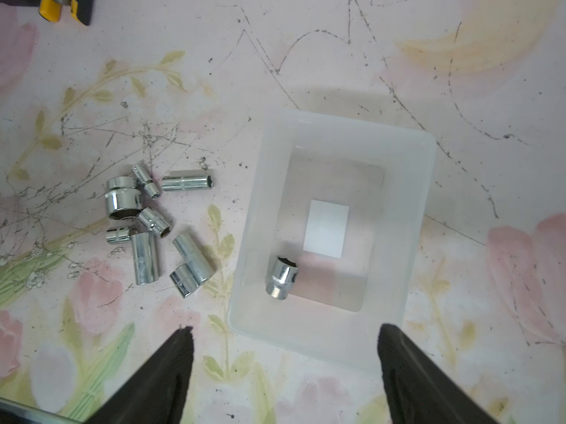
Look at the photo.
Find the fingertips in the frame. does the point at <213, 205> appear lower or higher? Higher.
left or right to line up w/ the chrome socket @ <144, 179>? Left.
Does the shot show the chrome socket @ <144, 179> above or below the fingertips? Above.
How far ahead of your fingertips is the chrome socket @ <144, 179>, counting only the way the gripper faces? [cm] 16.6 centimeters.
